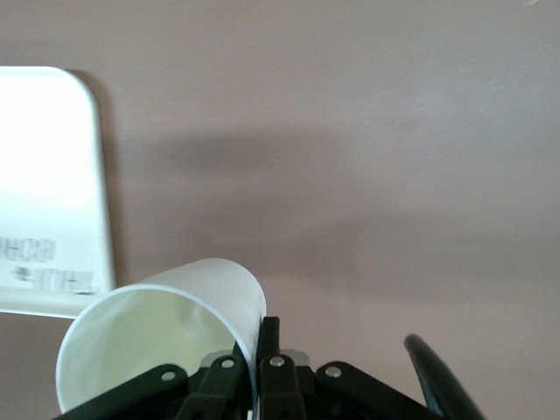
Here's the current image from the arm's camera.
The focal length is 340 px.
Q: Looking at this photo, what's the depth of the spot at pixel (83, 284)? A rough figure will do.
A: Around 31 centimetres.
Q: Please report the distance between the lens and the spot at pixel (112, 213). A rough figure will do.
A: Around 30 centimetres.
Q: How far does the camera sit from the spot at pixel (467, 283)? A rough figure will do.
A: Around 27 centimetres.
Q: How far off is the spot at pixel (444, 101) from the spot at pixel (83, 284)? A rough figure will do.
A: Around 34 centimetres.
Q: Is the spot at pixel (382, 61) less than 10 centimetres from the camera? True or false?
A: False.
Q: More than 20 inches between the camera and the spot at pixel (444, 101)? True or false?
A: False.
